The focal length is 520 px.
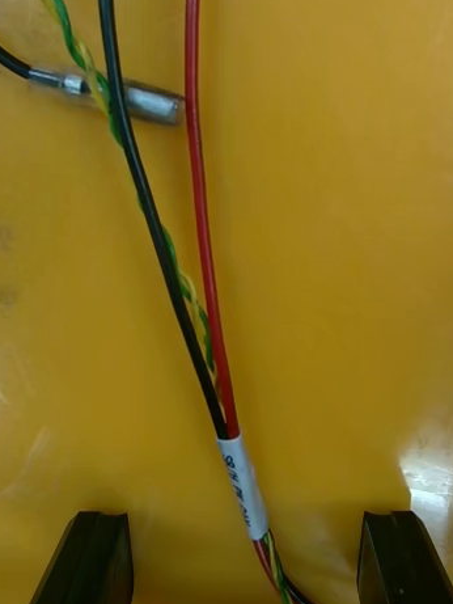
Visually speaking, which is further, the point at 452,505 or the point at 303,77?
the point at 452,505

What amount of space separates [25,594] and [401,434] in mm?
83

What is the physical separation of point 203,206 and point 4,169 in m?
0.031

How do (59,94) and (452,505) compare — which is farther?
(452,505)

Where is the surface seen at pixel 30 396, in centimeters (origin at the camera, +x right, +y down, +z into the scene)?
(-3.5, 1.7, 9.4)

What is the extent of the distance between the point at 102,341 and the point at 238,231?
30 mm

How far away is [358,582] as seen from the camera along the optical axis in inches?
4.13

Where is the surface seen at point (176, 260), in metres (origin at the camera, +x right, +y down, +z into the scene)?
(-0.008, -0.007, 0.082)

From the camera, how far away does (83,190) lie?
0.081m

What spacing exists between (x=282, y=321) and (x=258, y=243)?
0.047 feet

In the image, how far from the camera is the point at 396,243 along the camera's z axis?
0.272 feet

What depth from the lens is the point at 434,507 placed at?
10.1 cm

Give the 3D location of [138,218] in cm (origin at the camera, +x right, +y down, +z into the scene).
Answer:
(-1.4, -1.3, 8.2)

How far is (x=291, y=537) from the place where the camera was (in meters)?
0.104

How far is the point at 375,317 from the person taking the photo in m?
0.087

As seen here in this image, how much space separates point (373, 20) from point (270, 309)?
0.154ft

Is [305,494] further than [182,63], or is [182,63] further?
[305,494]

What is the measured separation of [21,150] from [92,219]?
1.5 cm

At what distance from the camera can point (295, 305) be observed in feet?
0.285

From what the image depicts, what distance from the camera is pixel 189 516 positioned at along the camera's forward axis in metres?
0.103

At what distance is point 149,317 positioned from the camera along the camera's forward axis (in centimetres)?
8.8
